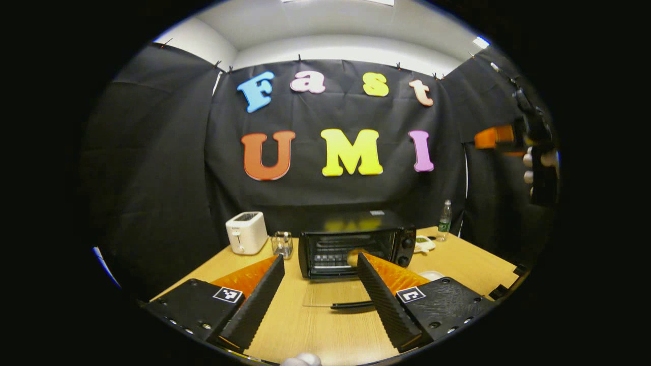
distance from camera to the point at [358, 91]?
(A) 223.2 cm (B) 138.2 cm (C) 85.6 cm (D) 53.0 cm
(C)
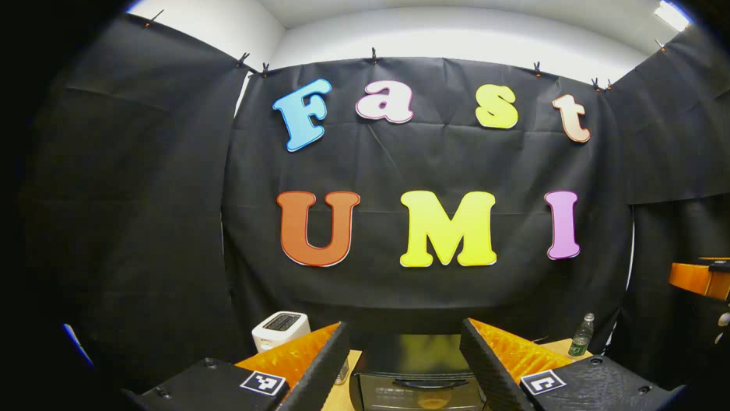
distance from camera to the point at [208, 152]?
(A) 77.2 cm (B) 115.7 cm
(A)
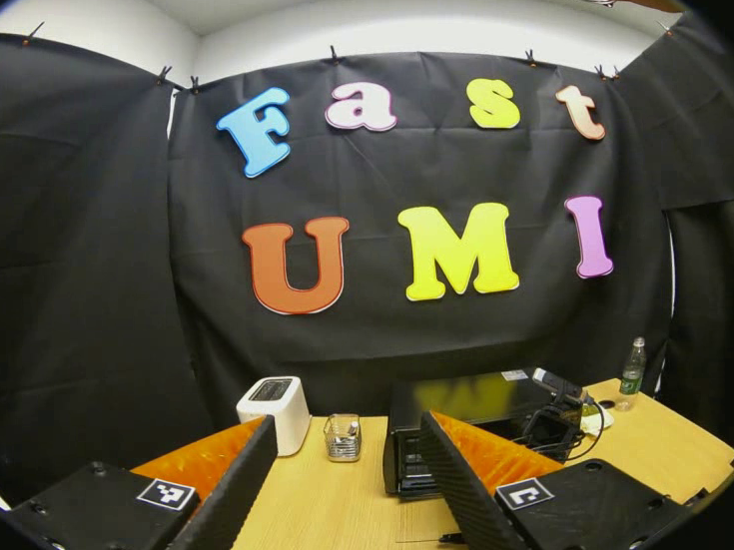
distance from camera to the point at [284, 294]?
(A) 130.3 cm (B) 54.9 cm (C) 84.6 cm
(C)
